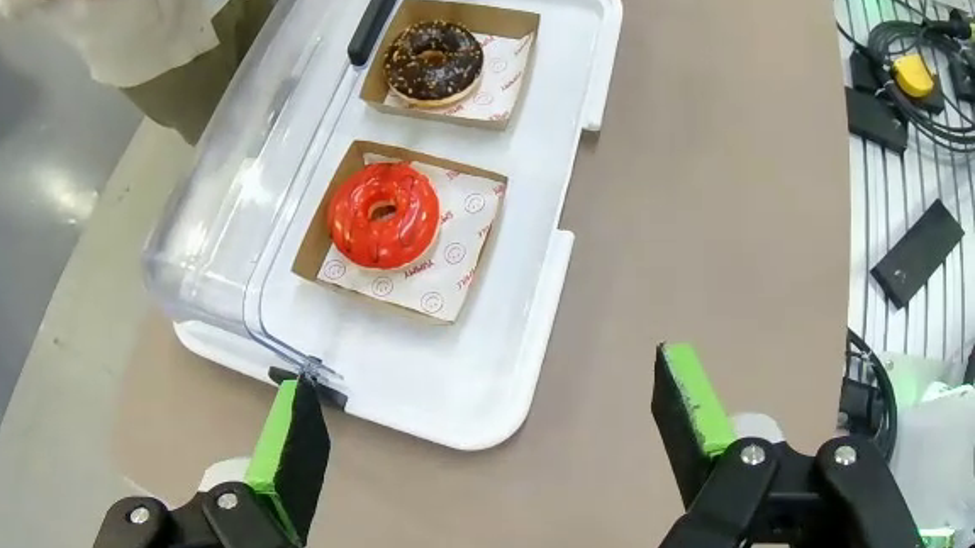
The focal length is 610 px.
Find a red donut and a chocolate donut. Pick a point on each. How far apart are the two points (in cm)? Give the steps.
Red donut: at (385, 209), depth ≈ 50.8 cm
Chocolate donut: at (434, 61), depth ≈ 55.7 cm
Difference across the image ≈ 14.0 cm
Depth difference = 55.7 - 50.8 = 4.9 cm
Distance = √(difference across the image² + depth difference²) = √(14.0² + 4.9²) = 14.8 cm
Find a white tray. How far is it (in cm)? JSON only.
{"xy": [453, 387], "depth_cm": 44.3}
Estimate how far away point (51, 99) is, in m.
1.937
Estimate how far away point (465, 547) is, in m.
0.392
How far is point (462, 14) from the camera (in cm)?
58.7
